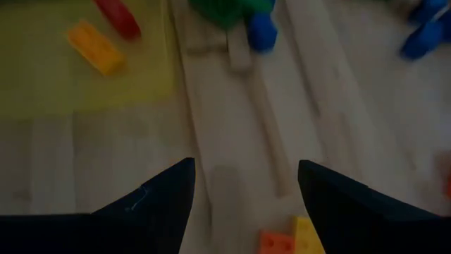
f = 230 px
Question: What offset, measured in the gripper's frame, separates the fingertips from the orange block located at 89,42?
Answer: 173 mm to the left, 56 mm up and 190 mm forward.

Question: What offset, measured in the gripper's frame, separates the fingertips from the small blue block located at 423,41?
Answer: 217 mm to the right, 58 mm up and 189 mm forward.

Question: What offset, measured in the gripper's frame, separates the fingertips from the red block located at 124,20?
Answer: 136 mm to the left, 81 mm up and 206 mm forward.

